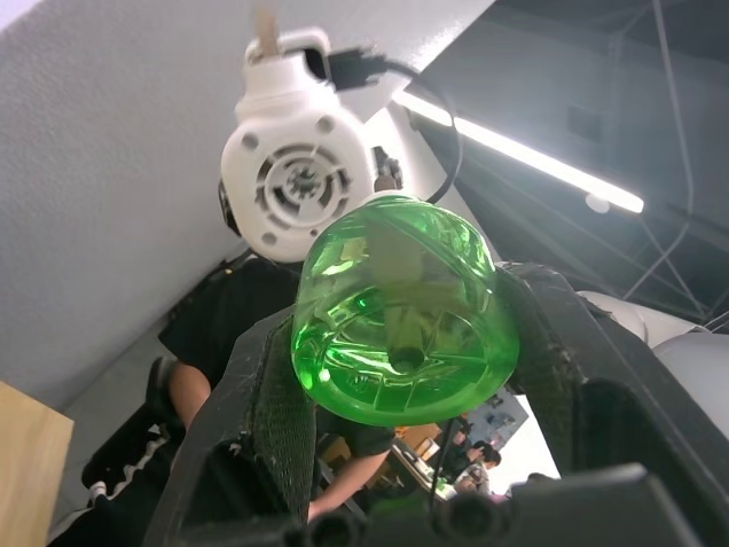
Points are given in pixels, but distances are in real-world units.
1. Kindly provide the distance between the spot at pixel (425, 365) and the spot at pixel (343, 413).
20 millimeters
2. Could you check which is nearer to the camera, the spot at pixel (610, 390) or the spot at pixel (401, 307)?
The spot at pixel (610, 390) is closest.
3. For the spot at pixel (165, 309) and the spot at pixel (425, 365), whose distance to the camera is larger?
The spot at pixel (165, 309) is the farther one.
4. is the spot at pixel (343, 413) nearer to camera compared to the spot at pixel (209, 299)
yes
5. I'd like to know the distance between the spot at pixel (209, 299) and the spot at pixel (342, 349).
My estimate is 915 millimeters.
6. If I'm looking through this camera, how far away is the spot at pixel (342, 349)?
89 millimeters, roughly.
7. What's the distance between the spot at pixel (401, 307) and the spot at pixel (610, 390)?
It comes to 37 millimeters.
